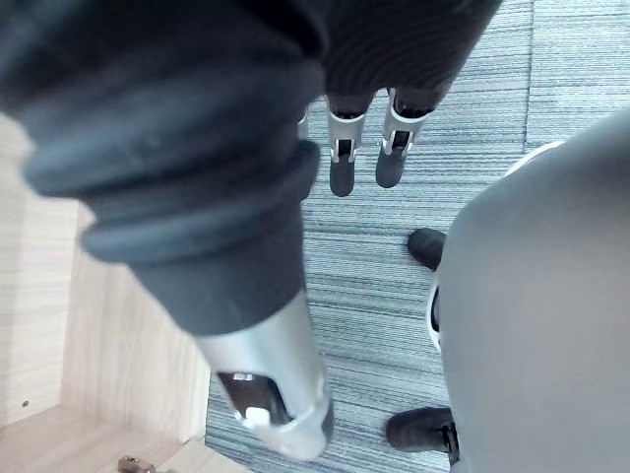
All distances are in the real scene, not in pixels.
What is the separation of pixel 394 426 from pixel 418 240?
13.62 inches

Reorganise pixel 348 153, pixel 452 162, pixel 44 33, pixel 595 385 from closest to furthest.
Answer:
pixel 44 33 < pixel 595 385 < pixel 348 153 < pixel 452 162

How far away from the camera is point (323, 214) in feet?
2.027

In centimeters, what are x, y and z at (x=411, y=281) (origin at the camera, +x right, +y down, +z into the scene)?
(20.0, 6.2, 56.2)

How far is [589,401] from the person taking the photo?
0.296 ft

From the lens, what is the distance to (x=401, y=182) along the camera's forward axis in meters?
0.575

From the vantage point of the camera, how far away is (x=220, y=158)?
0.047 metres

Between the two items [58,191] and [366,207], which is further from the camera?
[366,207]

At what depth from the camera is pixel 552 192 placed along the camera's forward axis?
10.3 cm

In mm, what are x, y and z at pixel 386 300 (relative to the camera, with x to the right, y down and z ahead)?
(155, 99, 575)

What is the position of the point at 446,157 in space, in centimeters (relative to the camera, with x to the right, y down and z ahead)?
(26.1, -17.0, 55.2)

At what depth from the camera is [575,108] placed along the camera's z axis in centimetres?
49.6

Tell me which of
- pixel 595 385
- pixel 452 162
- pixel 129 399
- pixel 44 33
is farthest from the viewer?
pixel 129 399

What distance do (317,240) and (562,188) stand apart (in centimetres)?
52.3

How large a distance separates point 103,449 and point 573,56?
3.580ft

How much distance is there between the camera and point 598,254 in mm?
89

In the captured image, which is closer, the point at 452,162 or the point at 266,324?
the point at 266,324

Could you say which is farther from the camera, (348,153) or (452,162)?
(452,162)

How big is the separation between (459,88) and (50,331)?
990 mm

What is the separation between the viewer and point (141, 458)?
544 millimetres

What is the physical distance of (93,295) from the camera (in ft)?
2.253

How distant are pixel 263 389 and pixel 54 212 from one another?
818 mm

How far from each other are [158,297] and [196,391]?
2.207ft
